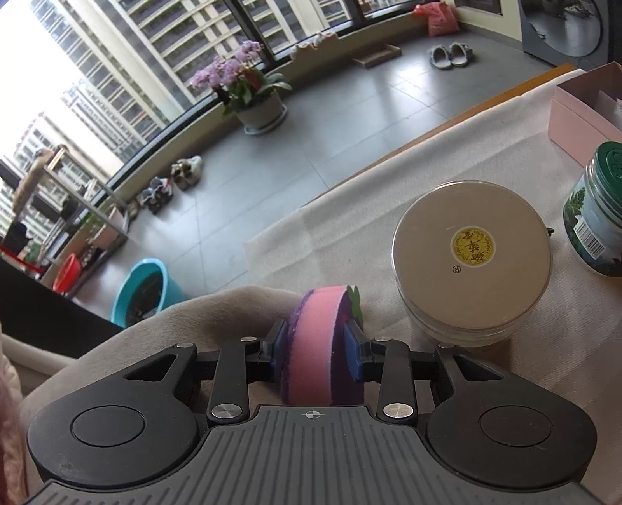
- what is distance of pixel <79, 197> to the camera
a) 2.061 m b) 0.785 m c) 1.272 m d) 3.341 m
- c
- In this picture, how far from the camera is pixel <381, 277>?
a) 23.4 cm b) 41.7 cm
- a
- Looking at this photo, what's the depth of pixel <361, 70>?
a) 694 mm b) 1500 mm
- b
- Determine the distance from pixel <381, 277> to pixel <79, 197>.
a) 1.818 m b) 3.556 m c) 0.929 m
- a
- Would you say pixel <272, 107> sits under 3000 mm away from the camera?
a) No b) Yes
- b
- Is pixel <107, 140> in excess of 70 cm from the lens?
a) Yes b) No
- a
